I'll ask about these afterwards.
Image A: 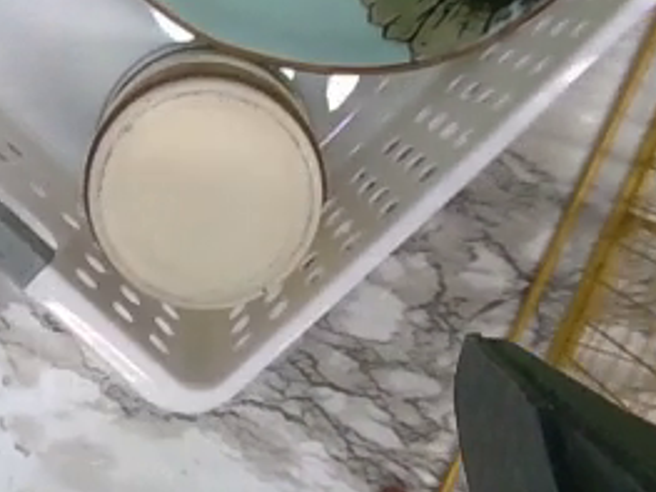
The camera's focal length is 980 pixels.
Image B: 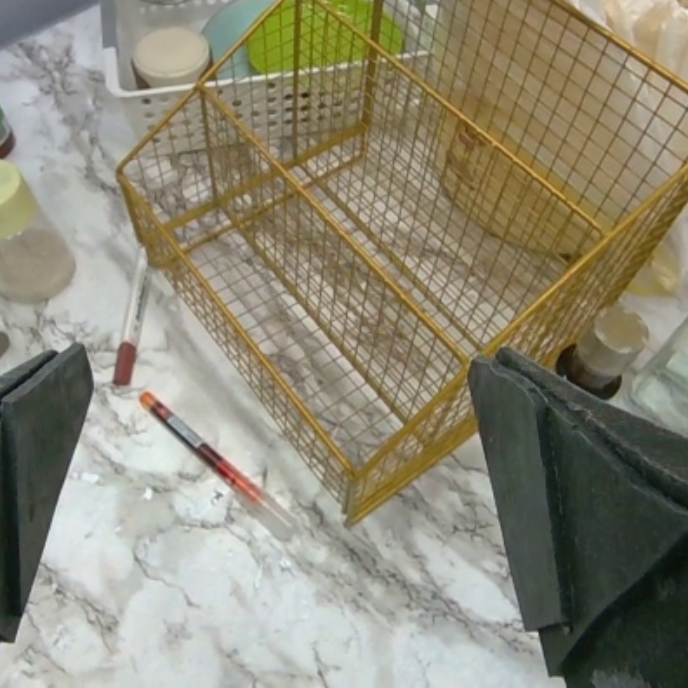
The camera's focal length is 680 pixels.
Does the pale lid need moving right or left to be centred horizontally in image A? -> right
